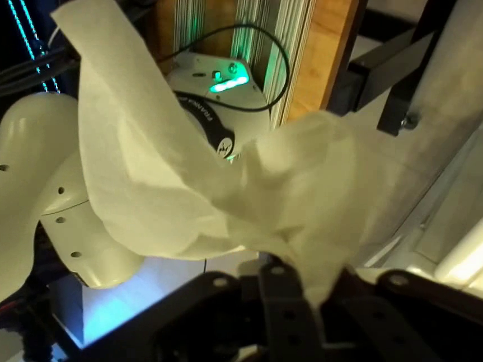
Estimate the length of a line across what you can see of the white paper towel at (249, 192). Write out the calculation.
Real size: about 11.4 cm
Edge pixels: (78, 102), (356, 248)
Apparent size = sqrt((356 - 78)^2 + (248 - 102)^2) = 314 px
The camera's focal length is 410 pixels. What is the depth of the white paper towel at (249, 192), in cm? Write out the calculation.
Depth = focal length * real size / apparent size = 410 * 11.4 / 314 = 14.9 cm
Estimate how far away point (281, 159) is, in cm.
15.6
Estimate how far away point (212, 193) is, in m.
0.156
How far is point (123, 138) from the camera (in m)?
0.157
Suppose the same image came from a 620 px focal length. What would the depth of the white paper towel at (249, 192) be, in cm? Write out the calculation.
Depth = focal length * real size / apparent size = 620 * 11.4 / 314 = 22.5 cm
